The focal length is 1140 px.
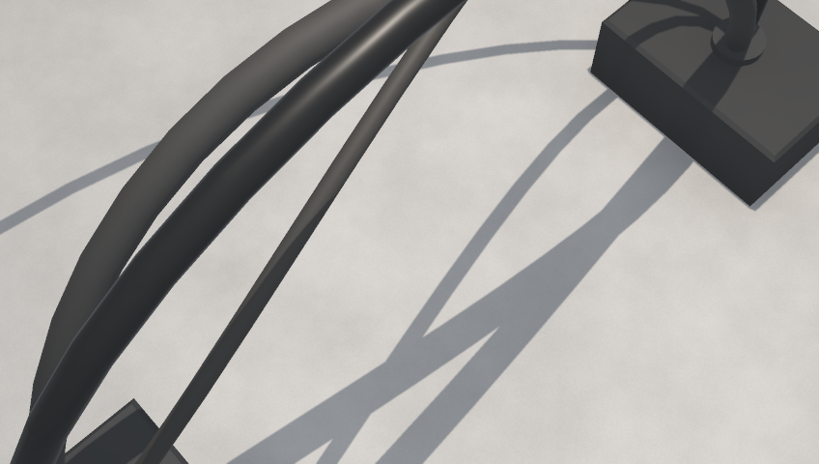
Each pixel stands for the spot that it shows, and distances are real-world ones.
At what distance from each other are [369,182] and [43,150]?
17.0 centimetres

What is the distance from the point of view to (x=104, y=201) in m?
0.578

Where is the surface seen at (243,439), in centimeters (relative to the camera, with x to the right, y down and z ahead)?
(-7.6, 9.5, 52.2)

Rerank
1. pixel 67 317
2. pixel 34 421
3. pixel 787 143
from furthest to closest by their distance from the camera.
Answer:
pixel 787 143, pixel 67 317, pixel 34 421

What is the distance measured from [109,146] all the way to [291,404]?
0.565 ft

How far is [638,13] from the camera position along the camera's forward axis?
1.866 feet

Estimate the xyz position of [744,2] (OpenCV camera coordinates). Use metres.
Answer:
(0.136, -0.093, 0.463)

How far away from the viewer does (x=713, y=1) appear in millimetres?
572

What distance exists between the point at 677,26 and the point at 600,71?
0.051 m

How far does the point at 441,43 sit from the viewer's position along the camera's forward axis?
2.032 feet

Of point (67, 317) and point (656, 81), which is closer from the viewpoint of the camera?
point (67, 317)

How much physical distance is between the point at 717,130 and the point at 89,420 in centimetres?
32.7

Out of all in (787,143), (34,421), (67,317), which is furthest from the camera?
(787,143)

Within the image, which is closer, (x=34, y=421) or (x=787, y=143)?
(x=34, y=421)

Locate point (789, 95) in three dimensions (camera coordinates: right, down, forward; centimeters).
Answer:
(18.2, -6.5, 54.6)

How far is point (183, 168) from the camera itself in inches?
11.59

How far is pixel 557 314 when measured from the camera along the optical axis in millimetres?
548

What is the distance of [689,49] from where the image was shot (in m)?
0.559

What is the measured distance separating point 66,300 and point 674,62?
0.345 m

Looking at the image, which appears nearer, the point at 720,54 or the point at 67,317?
the point at 67,317

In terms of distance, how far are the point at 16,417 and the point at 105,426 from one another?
0.446 feet

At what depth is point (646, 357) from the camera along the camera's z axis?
0.538 meters

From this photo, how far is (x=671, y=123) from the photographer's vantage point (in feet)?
1.898
